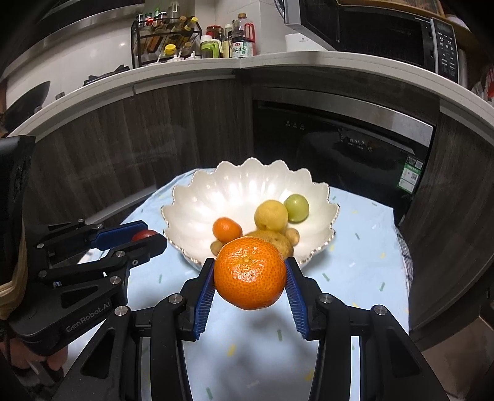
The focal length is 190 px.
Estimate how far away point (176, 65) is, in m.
0.399
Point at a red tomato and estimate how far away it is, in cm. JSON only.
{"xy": [146, 233], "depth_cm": 14.6}
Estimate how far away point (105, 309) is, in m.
0.068
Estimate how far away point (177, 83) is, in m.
0.450
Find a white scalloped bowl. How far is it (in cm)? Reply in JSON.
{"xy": [232, 191], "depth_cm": 39.6}
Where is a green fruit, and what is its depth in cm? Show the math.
Location: (295, 204)
Opposite edges: (293, 194), (301, 221)
Apparent size = √((301 − 293)² + (221 − 194)²) = 28 px
True size ≈ 4.9 cm
Depth = focal length × true size ÷ apparent size = 190 × 4.9 ÷ 28 = 33.3 cm
